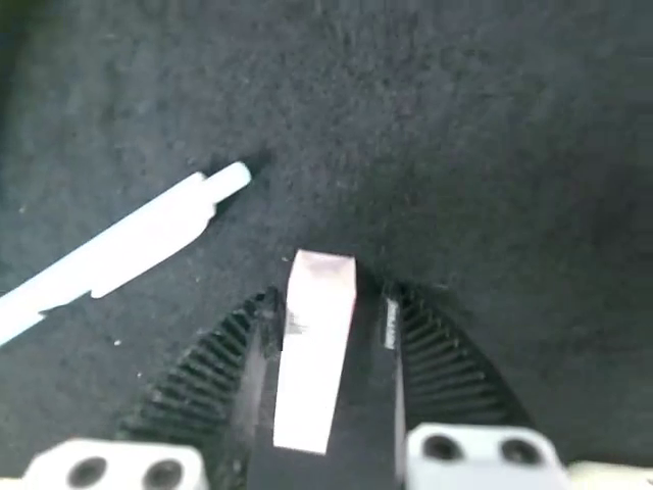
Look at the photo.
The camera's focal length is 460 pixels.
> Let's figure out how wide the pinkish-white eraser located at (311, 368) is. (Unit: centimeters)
I'd estimate 1.7cm.
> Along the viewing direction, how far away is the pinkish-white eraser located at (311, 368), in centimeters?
The camera is 12.9cm from the pinkish-white eraser located at (311, 368).
